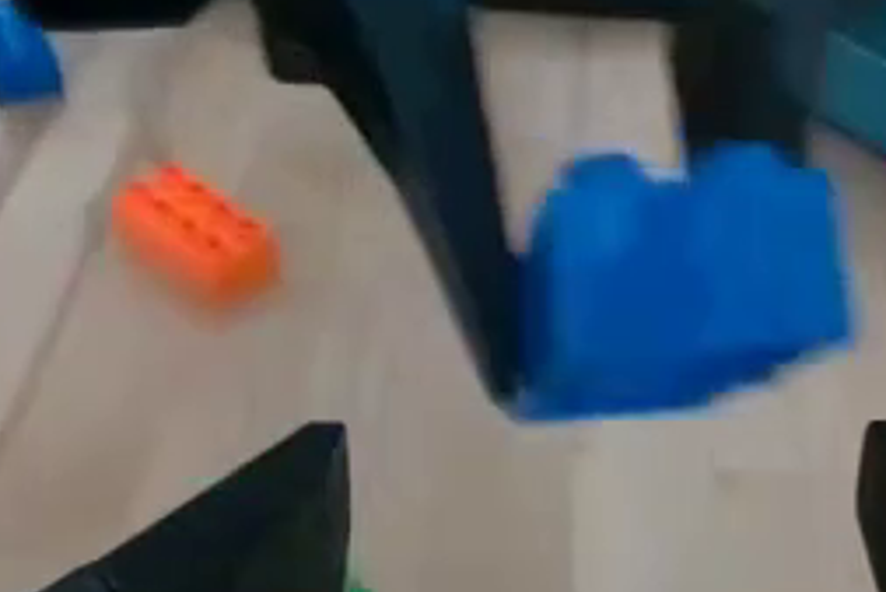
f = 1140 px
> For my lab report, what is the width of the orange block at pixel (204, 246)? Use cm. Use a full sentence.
The orange block at pixel (204, 246) measures 3.6 centimetres across.
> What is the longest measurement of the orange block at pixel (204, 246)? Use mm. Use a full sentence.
Tip to tip, the orange block at pixel (204, 246) measures about 69 millimetres.
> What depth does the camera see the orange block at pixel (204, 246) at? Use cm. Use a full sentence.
Seen from the camera, the orange block at pixel (204, 246) lies at a depth of 41.5 centimetres.
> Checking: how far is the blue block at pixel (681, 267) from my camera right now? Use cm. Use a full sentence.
Relative to the camera, the blue block at pixel (681, 267) sits at a depth of 13.2 centimetres.
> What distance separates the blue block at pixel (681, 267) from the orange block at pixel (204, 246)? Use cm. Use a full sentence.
The vector from the blue block at pixel (681, 267) to the orange block at pixel (204, 246) has a length of 31.0 centimetres.
